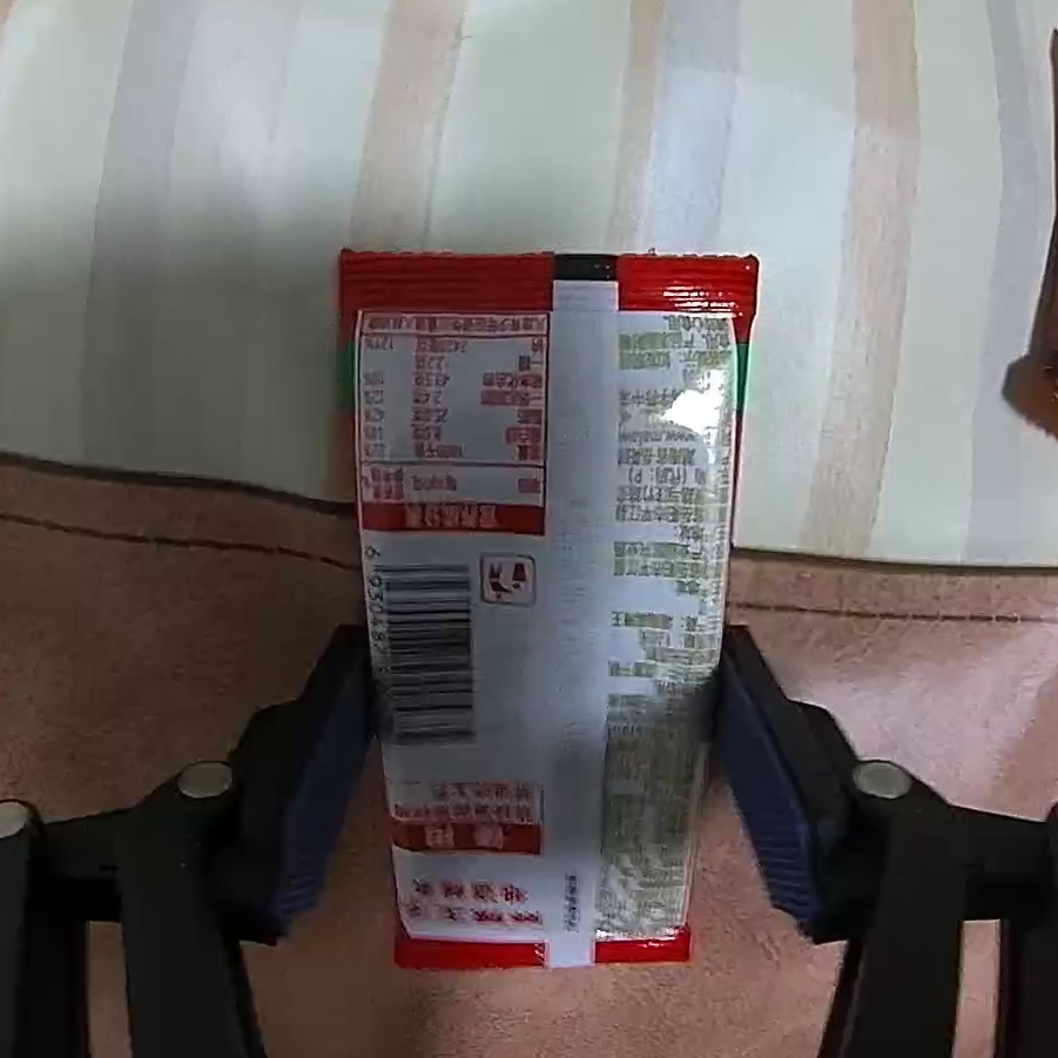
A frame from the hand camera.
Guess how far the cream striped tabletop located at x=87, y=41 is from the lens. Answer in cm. 8.8 cm
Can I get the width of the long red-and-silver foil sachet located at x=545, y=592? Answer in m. 0.052 m
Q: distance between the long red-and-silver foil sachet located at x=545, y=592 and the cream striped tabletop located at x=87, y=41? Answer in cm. 11.7 cm
